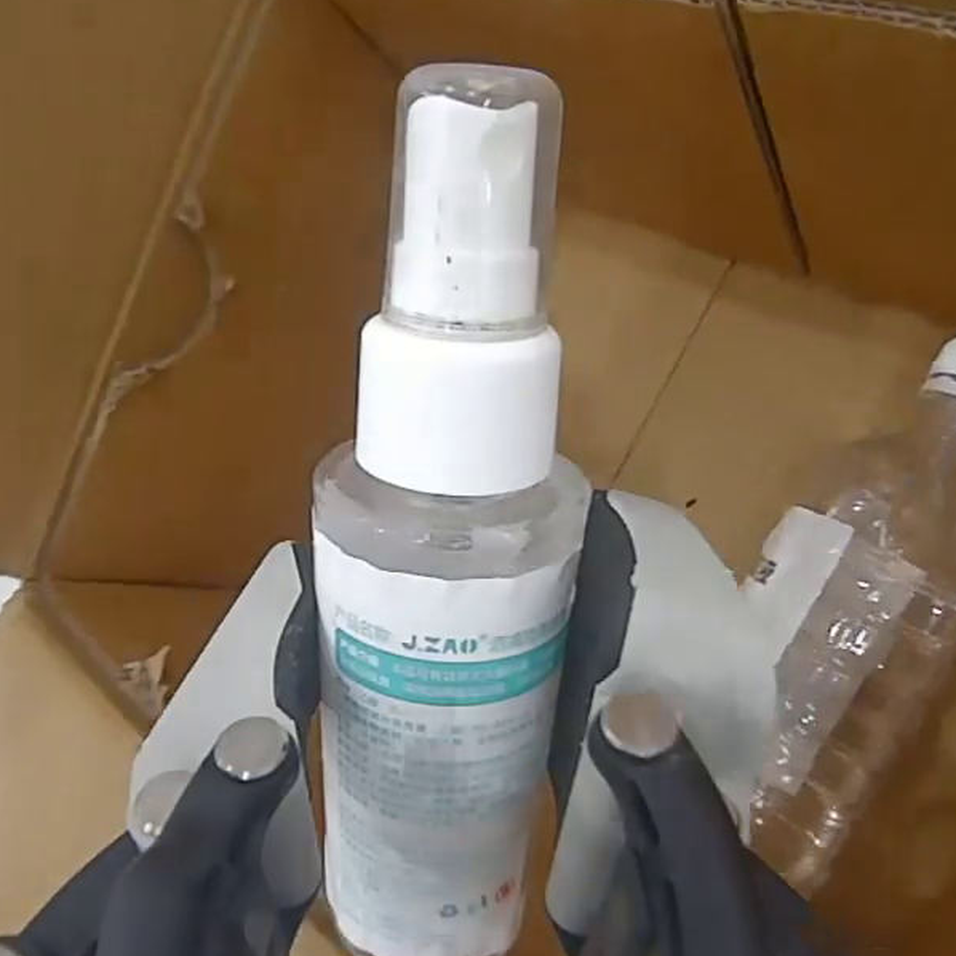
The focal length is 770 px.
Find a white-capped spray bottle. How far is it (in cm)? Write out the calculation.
Location: (450, 518)
Edge pixels: (314, 525), (584, 525)
Size in pixels = 584 - 314 = 270 px
Actual size ≈ 3.5 cm
Depth = focal length × actual size / size in pixels = 770 × 3.5 / 270 = 10.0 cm
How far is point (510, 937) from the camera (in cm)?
13.0
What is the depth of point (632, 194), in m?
0.287
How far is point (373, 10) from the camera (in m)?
0.238
